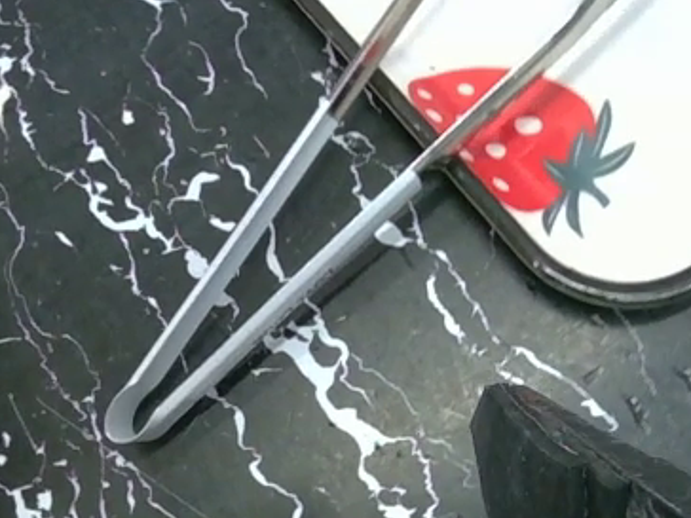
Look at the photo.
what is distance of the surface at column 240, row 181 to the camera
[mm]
337mm.
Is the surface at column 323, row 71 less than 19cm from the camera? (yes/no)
No.
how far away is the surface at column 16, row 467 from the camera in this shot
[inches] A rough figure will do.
12in.
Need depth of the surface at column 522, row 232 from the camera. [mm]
297mm.
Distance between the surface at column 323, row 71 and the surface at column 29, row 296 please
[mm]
154mm.
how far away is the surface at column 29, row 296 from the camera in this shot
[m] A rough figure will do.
0.33m.
